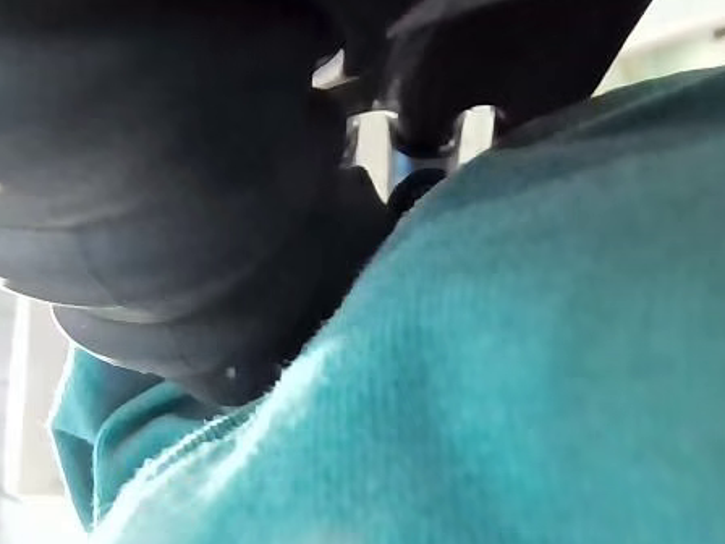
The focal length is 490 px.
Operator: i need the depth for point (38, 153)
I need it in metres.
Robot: 0.045 m.
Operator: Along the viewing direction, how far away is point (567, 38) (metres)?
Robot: 0.062 m.
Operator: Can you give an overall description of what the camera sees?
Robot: Teal fabric fills much of the lower right, with another folded piece of it at the lower left. A large, dark, blurry form takes up the upper left, and a few small pale shapes show near the top centre. The background at the edges is very bright.
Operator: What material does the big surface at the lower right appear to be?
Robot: It appears to be soft, slightly fuzzy fabric.
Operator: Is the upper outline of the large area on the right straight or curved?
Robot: It is curved, sweeping up towards the right.
